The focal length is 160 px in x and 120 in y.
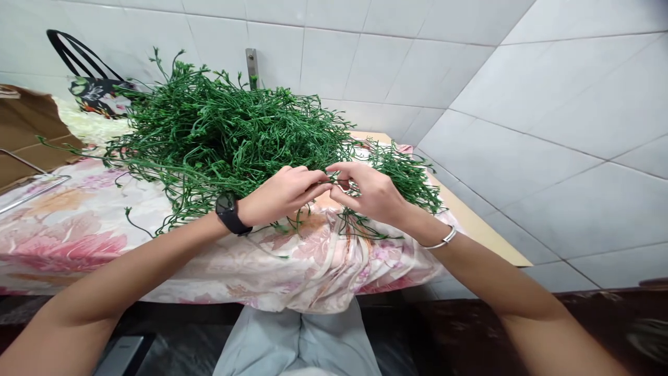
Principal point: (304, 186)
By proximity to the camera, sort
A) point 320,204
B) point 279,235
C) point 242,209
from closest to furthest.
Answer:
1. point 242,209
2. point 279,235
3. point 320,204

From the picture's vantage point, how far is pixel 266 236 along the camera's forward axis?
9.05 inches

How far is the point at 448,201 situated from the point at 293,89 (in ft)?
2.00

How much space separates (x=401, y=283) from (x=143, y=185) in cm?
50.5

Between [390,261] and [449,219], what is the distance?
0.17m

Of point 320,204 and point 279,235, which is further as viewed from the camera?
point 320,204

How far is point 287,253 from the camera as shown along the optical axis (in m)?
0.21

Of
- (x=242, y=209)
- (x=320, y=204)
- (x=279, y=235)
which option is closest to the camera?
(x=242, y=209)

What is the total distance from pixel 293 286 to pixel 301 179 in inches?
9.40

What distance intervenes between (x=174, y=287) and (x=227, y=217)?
1.166 ft

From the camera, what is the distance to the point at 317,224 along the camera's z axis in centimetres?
25.2

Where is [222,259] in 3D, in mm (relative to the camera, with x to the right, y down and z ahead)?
(-103, 123, 208)

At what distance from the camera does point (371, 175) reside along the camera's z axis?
17.6 centimetres

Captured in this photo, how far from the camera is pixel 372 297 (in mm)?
876

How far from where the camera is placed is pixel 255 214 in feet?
0.57

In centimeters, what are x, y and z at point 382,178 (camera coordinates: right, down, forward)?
(8.7, -1.0, 18.1)

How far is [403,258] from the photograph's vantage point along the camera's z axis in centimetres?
22.2

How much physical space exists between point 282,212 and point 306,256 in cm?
9.5

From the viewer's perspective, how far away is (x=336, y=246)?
227 mm

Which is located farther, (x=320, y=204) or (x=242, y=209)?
(x=320, y=204)

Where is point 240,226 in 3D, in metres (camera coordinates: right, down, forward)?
(-0.066, 0.058, 0.173)

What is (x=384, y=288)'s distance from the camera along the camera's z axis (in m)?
0.29

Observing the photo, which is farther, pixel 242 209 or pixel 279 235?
pixel 279 235
